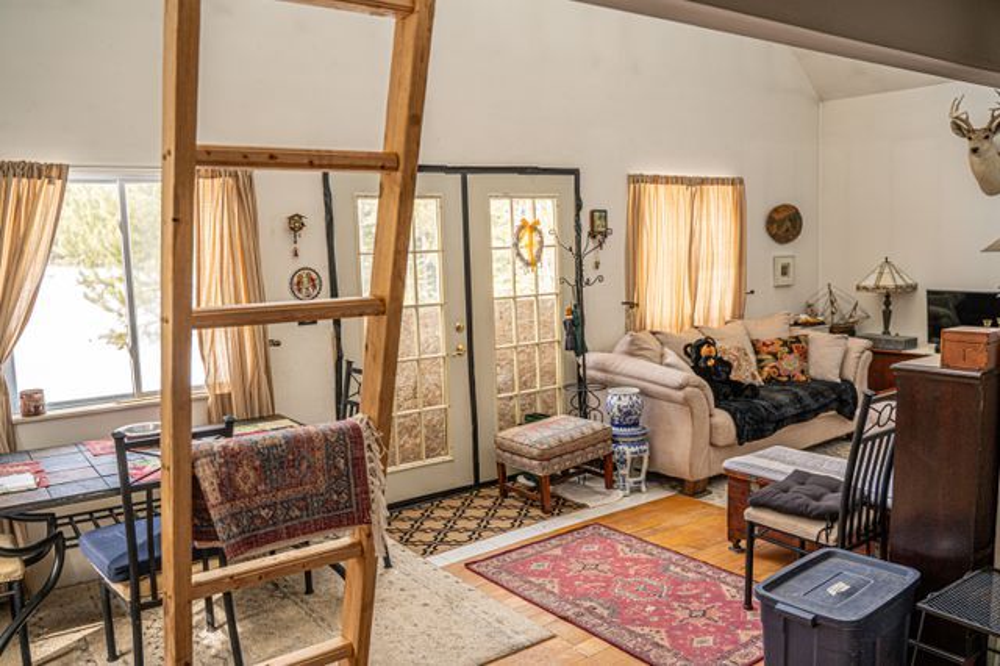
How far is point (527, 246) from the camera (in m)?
5.727
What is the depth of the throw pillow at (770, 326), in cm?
681.2
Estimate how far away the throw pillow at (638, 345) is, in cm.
596.1
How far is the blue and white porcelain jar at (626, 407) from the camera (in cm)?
544.5
